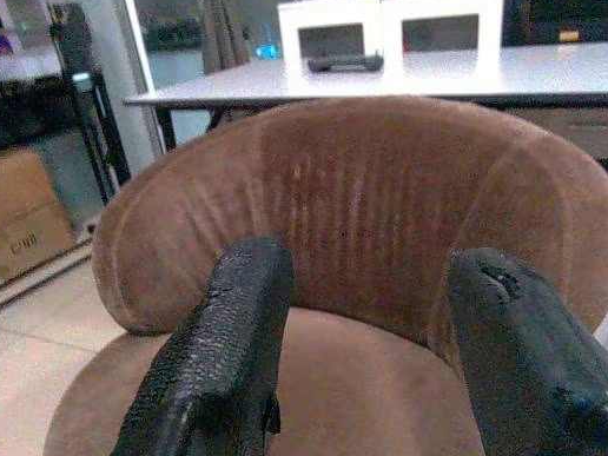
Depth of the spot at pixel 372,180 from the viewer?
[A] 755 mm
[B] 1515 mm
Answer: [A] 755 mm
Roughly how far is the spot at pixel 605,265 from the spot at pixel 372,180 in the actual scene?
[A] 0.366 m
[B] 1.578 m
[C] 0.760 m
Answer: [A] 0.366 m
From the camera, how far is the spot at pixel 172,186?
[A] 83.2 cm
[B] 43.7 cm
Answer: [A] 83.2 cm
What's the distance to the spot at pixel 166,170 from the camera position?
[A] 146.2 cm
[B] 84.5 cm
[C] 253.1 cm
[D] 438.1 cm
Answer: [B] 84.5 cm
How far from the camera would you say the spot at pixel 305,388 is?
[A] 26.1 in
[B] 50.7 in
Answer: [A] 26.1 in
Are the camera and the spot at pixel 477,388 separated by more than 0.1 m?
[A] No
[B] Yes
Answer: [A] No
